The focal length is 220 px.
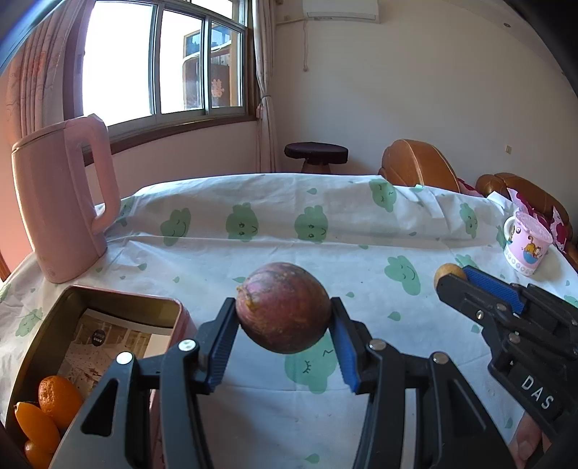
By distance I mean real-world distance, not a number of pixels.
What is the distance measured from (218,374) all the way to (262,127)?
2.29 m

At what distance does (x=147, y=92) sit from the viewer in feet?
2.93

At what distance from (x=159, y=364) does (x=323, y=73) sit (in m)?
2.57

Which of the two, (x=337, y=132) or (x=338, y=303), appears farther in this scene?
(x=337, y=132)

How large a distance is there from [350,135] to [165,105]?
1.81m

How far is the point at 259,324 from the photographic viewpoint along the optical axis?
94 millimetres

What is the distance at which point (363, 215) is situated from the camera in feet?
0.94

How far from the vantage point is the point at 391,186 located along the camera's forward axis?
1.006ft

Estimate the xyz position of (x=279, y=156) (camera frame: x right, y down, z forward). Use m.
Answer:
(-0.035, -0.994, 2.270)

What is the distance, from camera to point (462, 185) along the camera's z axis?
1067 millimetres

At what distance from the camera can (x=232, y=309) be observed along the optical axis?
106 millimetres

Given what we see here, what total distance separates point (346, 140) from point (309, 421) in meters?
2.46

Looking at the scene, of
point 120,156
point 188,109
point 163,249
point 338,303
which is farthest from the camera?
point 188,109

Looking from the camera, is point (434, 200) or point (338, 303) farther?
point (434, 200)

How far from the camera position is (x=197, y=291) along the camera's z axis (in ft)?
0.68

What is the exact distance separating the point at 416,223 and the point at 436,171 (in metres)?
1.04

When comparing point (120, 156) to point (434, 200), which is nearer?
point (434, 200)

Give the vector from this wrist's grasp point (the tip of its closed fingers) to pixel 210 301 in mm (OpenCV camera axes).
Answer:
(-69, 18, 68)

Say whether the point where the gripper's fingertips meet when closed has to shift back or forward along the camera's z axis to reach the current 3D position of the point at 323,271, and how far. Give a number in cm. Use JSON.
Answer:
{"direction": "forward", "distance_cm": 10.6}

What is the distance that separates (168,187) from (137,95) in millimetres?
1150

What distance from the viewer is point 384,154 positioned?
175.5cm

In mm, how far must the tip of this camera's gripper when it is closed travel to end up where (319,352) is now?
61

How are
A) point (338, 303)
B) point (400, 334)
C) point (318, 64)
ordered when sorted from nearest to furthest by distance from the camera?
1. point (338, 303)
2. point (400, 334)
3. point (318, 64)

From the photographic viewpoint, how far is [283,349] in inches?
3.76

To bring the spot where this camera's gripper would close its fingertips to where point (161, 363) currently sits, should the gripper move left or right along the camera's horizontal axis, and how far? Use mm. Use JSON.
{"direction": "left", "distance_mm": 44}

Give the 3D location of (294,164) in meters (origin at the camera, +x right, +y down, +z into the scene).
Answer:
(0.130, -0.868, 2.215)

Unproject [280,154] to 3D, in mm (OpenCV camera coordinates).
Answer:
(-27, -1010, 2268)
